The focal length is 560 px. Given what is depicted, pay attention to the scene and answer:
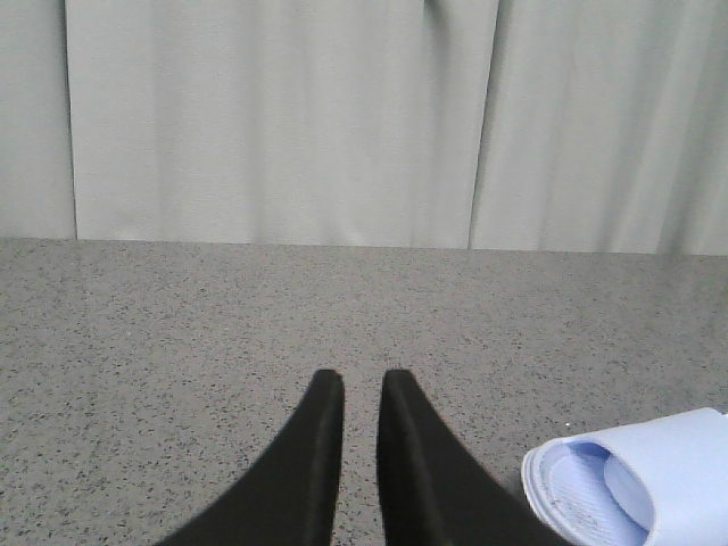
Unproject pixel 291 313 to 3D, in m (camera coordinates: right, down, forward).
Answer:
(-0.063, 0.055, 0.487)

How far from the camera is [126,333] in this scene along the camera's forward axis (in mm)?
431

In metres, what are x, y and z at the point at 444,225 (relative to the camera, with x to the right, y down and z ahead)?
(0.093, -0.029, 0.657)

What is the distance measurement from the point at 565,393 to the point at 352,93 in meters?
0.354

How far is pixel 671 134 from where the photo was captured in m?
0.661

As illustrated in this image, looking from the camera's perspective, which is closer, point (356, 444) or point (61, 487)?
point (61, 487)

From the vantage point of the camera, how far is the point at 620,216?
27.67 inches

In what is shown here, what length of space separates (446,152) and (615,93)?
21.5 centimetres

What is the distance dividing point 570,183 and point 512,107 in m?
0.143

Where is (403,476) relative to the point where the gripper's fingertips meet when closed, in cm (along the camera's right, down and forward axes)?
(0.6, 0.0, -3.5)

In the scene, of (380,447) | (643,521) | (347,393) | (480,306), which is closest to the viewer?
(380,447)

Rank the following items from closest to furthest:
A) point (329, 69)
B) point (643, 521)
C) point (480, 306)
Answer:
point (643, 521) < point (480, 306) < point (329, 69)

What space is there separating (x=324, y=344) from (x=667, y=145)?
19.16 inches

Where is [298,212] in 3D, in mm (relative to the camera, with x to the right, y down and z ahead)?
(-74, -43, 626)

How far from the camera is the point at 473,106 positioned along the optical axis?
0.602 m

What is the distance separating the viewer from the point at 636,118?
0.664m

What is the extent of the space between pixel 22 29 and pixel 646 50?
635mm

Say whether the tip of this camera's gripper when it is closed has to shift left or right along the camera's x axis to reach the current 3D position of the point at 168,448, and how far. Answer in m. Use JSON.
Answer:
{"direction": "left", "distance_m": 0.113}

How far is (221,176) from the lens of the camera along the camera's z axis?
1.915ft

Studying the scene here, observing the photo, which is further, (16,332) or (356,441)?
(16,332)

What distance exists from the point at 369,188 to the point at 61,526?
430 mm

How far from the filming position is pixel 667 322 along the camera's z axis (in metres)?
0.546

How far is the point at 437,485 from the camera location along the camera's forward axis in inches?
2.93

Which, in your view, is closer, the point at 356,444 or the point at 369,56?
the point at 356,444

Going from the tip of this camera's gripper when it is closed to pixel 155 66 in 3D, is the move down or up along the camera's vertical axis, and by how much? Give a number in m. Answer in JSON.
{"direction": "up", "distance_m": 0.202}

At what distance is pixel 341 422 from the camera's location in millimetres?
94

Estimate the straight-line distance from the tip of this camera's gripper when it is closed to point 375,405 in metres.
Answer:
0.275
